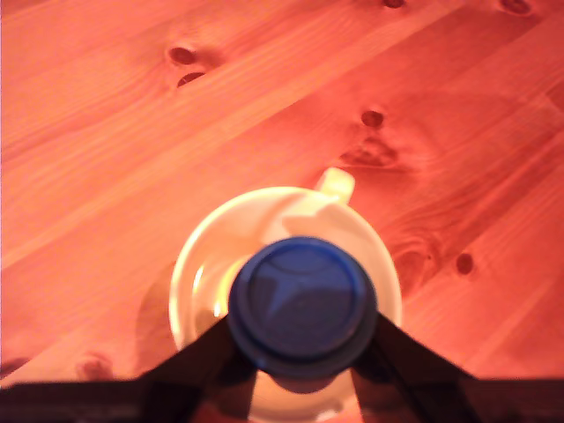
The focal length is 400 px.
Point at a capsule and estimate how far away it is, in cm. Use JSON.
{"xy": [301, 302], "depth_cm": 8.9}
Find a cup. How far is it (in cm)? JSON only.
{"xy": [204, 263], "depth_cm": 14.9}
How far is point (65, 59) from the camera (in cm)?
24.2
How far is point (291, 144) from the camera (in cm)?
25.0
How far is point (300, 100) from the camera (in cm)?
26.2
